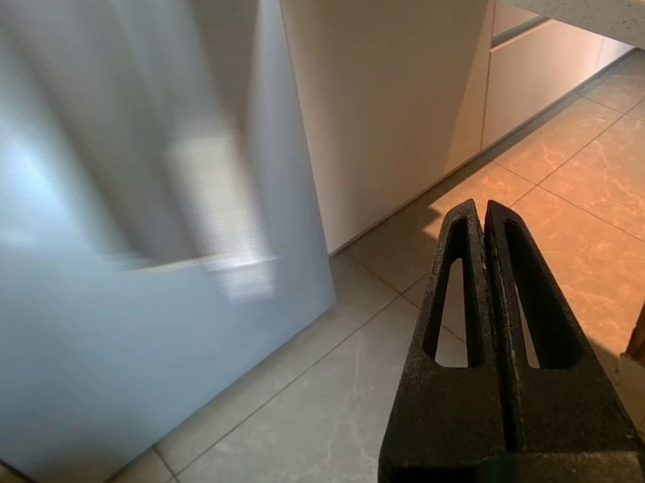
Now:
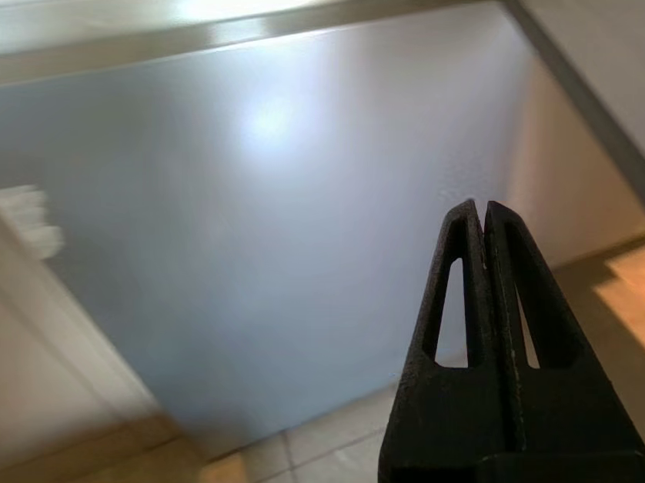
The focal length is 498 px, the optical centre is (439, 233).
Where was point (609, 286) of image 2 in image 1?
[435, 224]
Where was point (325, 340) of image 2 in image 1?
[167, 333]
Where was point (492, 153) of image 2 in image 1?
[274, 114]
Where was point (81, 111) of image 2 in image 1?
out of view
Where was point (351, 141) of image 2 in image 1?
[126, 124]
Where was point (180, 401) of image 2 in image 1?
[19, 443]
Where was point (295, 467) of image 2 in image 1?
[177, 474]
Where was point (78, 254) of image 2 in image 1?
out of view
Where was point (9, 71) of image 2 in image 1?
out of view
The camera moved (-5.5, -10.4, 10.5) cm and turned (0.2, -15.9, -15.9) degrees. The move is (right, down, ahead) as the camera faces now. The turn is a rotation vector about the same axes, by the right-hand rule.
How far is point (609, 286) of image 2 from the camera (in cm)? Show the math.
In image 1: (435, 224)
Lens distortion: small
Without the rotation = (435, 224) rotated by (-0.2, 15.9, 15.9) degrees = (577, 244)
Parallax in y = 244 - 286 = -42 px
Pixels from centre = 244 - 233 = 11 px
Depth = (focal length * move down - pixels from centre * move ahead) / parallax = (498 * (-10.4) - 11 * 10.5) / (-42) = (-5179.2 - 115.5) / (-42) = -5294.7 / (-42) = 126.1 cm
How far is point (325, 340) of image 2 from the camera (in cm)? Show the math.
In image 1: (167, 333)
Lens distortion: small
Without the rotation = (167, 333) rotated by (-0.2, 15.9, 15.9) degrees = (310, 272)
Parallax in y = 272 - 340 = -68 px
Pixels from centre = 272 - 233 = 39 px
Depth = (focal length * move down - pixels from centre * move ahead) / parallax = (498 * (-10.4) - 39 * 10.5) / (-68) = (-5179.2 - 409.5) / (-68) = -5588.7 / (-68) = 82.2 cm
